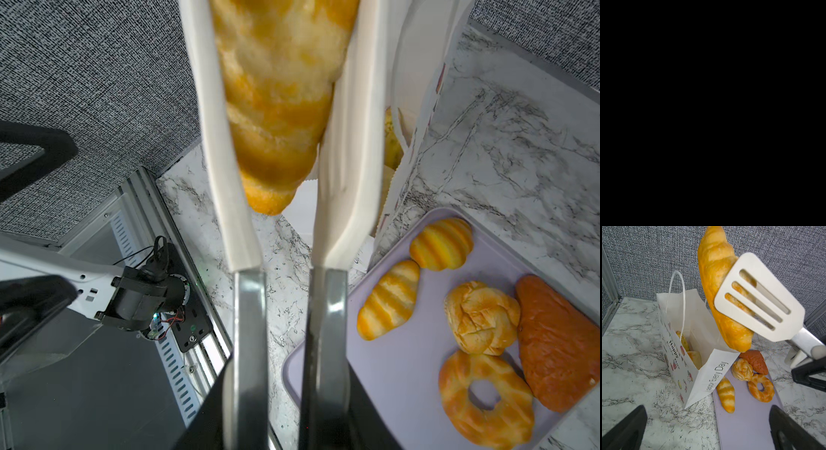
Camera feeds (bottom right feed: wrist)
[request] From the TCP, which is closer: the open paper bag seen at [715, 375] or the long striped croissant seen at [715, 284]? Answer in a sentence.
[reply] Of the two candidates, the open paper bag seen at [715, 375] and the long striped croissant seen at [715, 284], the one nearest the TCP is the long striped croissant.
